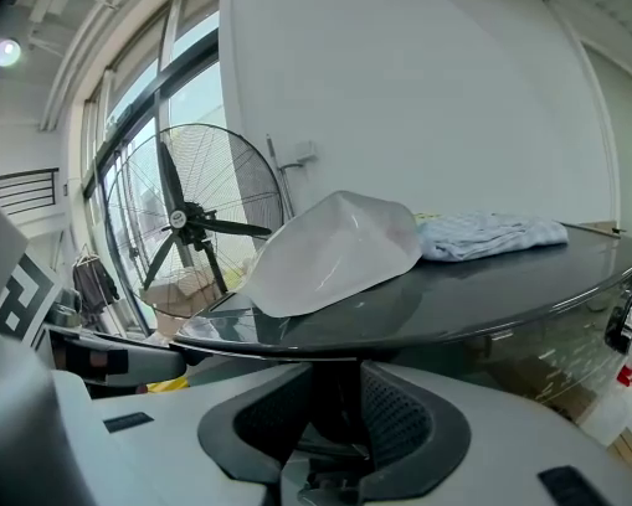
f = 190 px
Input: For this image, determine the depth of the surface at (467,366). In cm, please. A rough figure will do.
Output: 8
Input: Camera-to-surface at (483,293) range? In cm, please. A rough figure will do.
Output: 10
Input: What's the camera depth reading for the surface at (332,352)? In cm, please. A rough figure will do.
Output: 10
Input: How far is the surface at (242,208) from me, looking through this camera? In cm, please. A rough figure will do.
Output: 75
